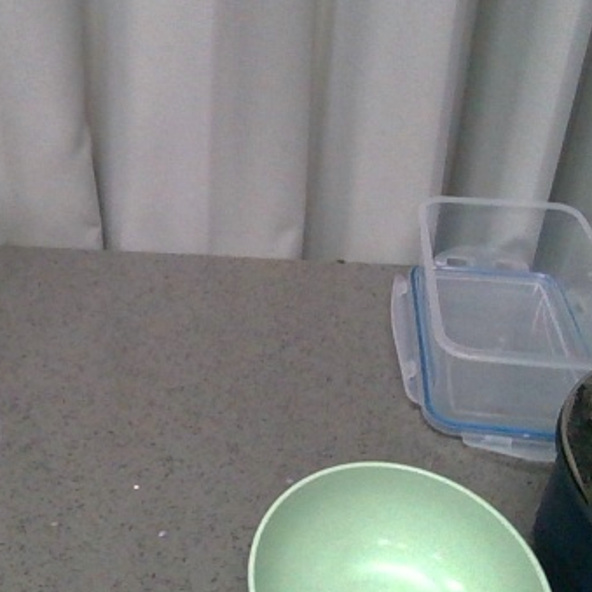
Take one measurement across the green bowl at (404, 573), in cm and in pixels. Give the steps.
True span ≈ 13.1 cm
Edges: (248, 558), (536, 558)
Span in pixels = 536 − 248 = 288 px
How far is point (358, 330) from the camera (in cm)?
55.1
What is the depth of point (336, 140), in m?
0.59
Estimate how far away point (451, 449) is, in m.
0.45
